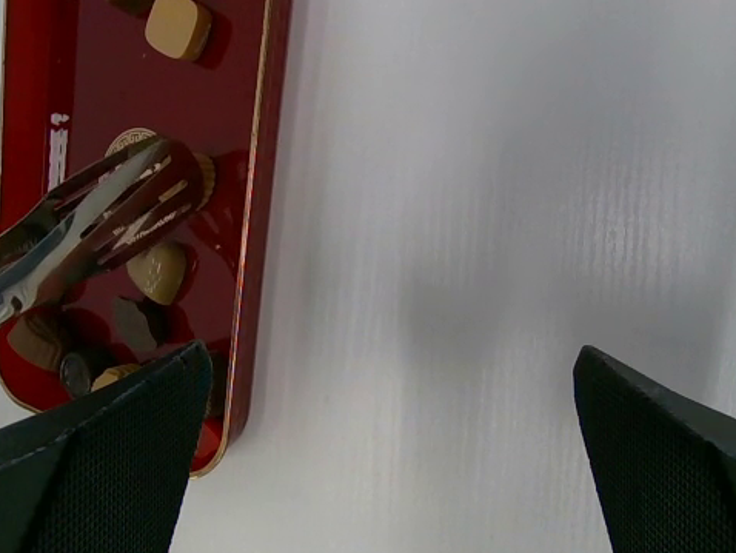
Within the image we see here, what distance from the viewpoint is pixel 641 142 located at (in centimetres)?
17.9

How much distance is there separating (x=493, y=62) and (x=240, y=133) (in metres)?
0.11

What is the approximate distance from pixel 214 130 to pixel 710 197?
0.638 feet

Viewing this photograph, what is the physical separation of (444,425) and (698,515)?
13.5cm

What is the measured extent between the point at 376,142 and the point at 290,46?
0.187 feet

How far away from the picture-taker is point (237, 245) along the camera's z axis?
26.1 cm

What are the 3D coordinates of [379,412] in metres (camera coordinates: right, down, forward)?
(0.005, 0.052, 0.231)

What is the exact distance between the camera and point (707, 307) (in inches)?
6.78

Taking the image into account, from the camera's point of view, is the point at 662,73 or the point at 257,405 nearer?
the point at 662,73

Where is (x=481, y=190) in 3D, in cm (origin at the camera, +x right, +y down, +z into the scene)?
(3.9, -3.0, 20.6)

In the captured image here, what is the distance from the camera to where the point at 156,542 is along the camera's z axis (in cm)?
12.0

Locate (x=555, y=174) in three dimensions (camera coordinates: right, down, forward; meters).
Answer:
(0.061, -0.033, 0.193)

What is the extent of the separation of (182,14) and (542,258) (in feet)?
0.59

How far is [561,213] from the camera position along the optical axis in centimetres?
19.3

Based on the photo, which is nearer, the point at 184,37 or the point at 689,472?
the point at 689,472

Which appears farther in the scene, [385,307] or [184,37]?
[184,37]

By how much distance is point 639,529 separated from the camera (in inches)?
4.20

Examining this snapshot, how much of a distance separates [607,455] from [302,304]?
0.15m

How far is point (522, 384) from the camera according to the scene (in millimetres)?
202

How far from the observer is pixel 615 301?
185 mm

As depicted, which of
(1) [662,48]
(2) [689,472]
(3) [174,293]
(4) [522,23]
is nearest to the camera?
(2) [689,472]

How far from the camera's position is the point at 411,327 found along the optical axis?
222 millimetres

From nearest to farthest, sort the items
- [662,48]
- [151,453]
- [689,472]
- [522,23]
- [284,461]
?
[689,472] → [151,453] → [662,48] → [522,23] → [284,461]
